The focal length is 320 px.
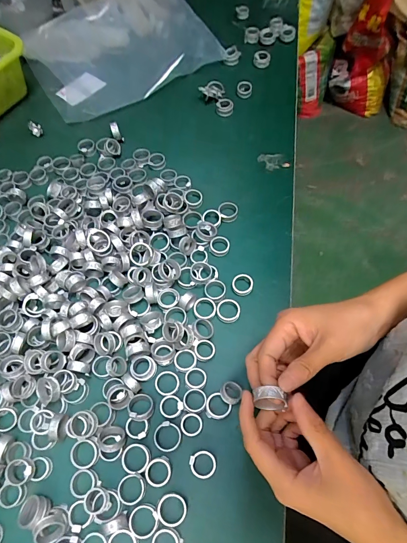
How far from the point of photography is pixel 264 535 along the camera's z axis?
10.30 inches

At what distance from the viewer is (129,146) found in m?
0.519

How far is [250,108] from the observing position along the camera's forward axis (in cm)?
54.6

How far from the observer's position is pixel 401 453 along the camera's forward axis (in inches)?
7.67

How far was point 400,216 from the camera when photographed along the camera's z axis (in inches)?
54.61

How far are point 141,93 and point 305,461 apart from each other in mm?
594

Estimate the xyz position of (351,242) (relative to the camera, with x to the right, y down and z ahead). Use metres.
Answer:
(0.611, -0.107, 1.342)

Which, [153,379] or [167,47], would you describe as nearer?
[153,379]

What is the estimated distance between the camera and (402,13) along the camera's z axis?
1.398 metres

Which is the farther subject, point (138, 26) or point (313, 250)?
point (313, 250)

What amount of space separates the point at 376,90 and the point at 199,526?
1890mm

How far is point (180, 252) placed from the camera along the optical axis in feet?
1.352

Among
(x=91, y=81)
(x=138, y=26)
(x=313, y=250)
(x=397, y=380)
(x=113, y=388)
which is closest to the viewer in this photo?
(x=397, y=380)

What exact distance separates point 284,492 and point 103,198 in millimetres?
399

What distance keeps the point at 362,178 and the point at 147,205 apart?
1366mm

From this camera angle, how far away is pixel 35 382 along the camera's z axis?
1.074 ft

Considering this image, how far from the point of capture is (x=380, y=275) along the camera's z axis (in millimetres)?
1286

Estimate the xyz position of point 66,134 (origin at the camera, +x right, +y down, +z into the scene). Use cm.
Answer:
(-22.3, -21.6, 55.6)

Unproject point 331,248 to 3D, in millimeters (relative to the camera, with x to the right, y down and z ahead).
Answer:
(520, -81, 1322)

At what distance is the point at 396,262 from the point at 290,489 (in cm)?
132.6

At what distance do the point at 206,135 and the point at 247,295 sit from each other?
28.3cm

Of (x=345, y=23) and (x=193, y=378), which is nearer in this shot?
(x=193, y=378)

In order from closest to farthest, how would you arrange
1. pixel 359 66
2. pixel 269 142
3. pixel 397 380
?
1. pixel 397 380
2. pixel 269 142
3. pixel 359 66
